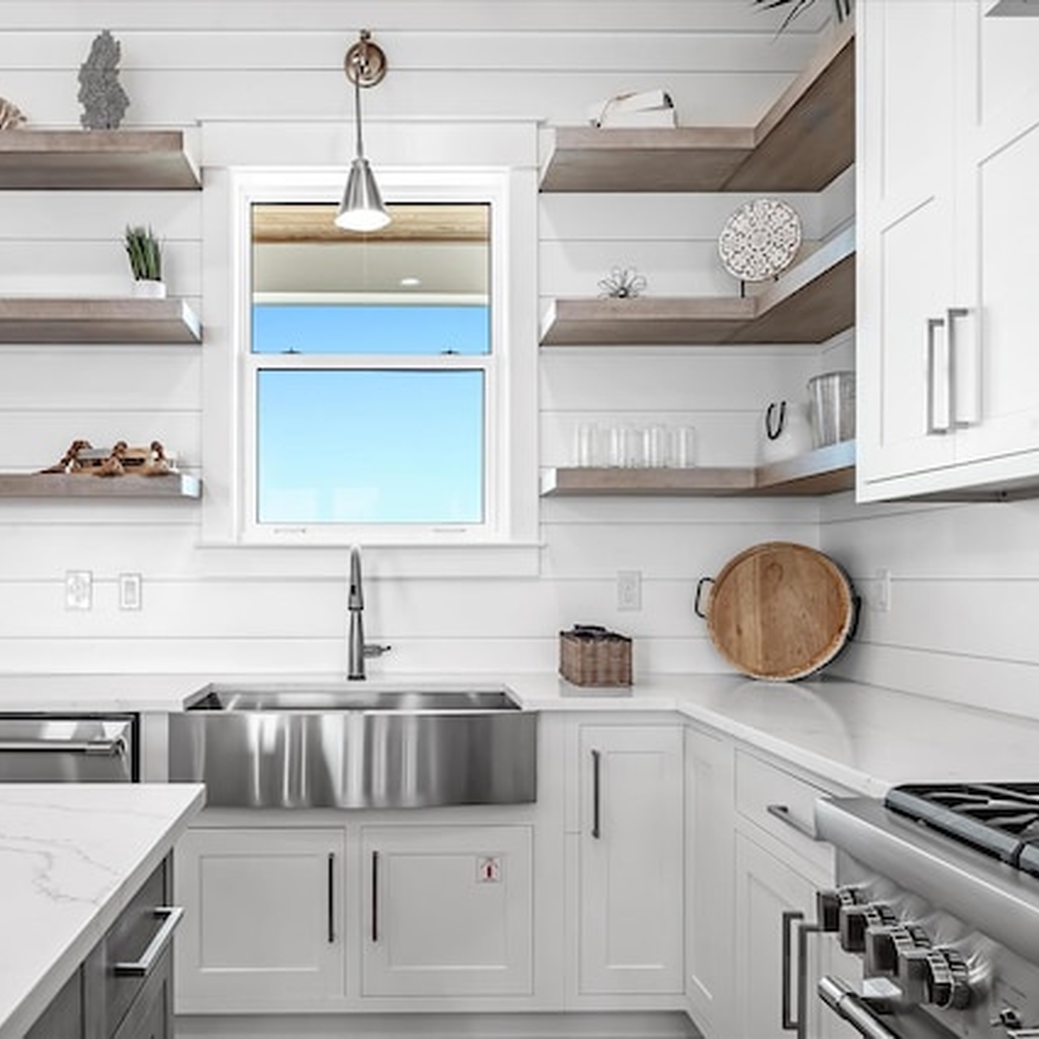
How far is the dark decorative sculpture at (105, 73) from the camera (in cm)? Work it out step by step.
Edge pixels: (99, 32), (111, 130)
Real size ≈ 28.2 cm
Size in the image = sqrt((111 - 99)^2 + (130 - 32)^2) = 99 px
Focal length ≈ 1130 px
Depth = focal length * real size / size in the image = 1130 * 28.2 / 99 = 321.9 cm
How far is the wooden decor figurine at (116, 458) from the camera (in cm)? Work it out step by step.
Edge pixels: (42, 469), (176, 471)
Real size ≈ 37.8 cm
Size in the image = sqrt((176 - 42)^2 + (471 - 469)^2) = 134 px
Depth = focal length * real size / size in the image = 1130 * 37.8 / 134 = 318.8 cm
